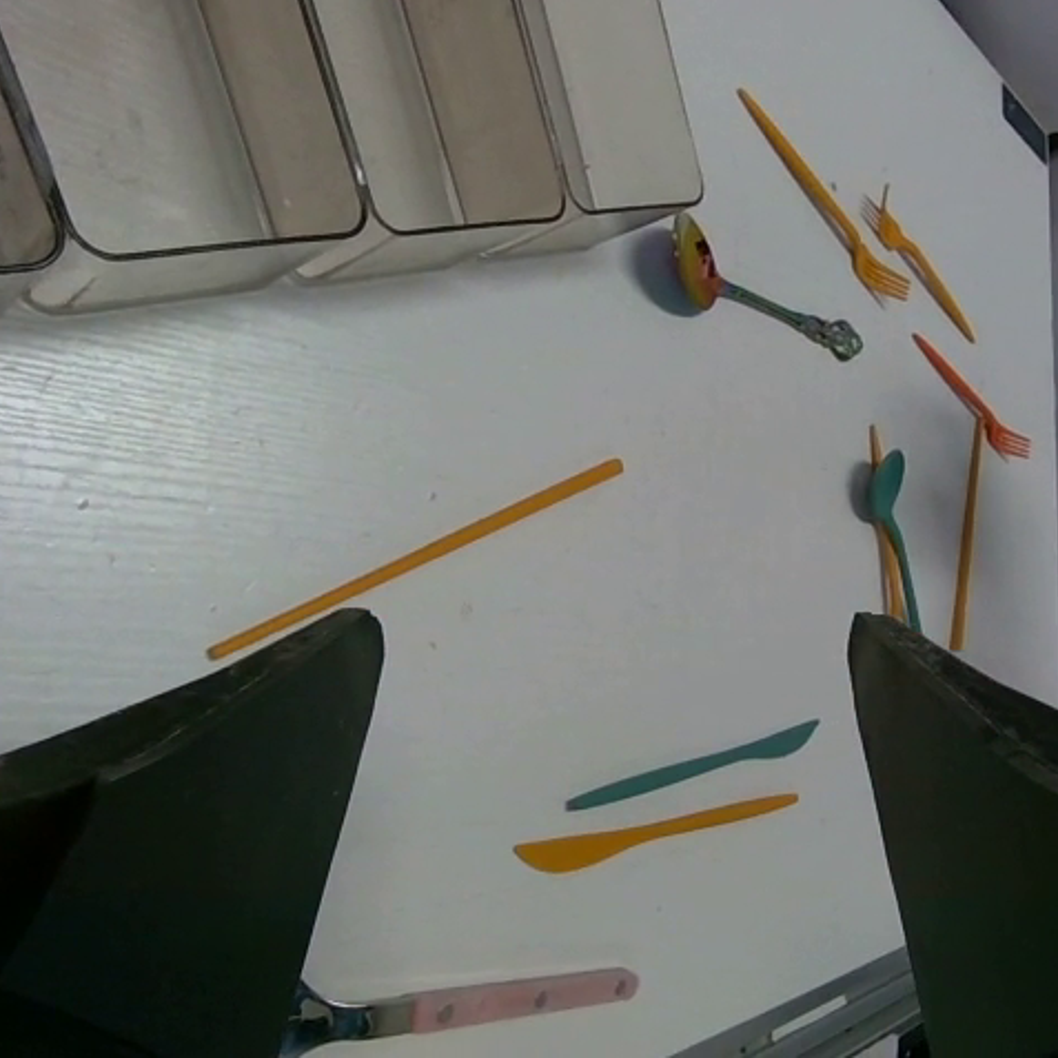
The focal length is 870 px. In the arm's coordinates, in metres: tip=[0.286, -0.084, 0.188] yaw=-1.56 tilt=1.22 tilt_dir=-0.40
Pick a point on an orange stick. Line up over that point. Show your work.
Orange stick: pixel (611, 469)
Spot straight below the gripper: (210, 643)
Gap right in the picture ≈ 0.165 m
Gap up in the picture ≈ 0.081 m
Picture right, in the arm's axes = (cos(yaw), sin(yaw)) = (cos(-1.56), sin(-1.56)) = (0.011, -1.000)
Picture up, in the arm's axes = (-sin(yaw), cos(yaw)) = (1.000, 0.011)
Move = gap right * picture right + gap up * picture up = 0.165 * (0.011, -1.000) + 0.081 * (1.000, 0.011) = (0.083, -0.164) m
New position = tip + move = (0.286, -0.084) + (0.083, -0.164) = (0.369, -0.248) m
Distance to move = sqrt(0.083^2 + (-0.164)^2) = 0.184 m
Lined up before the move (within 0.02 m)? 0.184 >= 0.02, so no
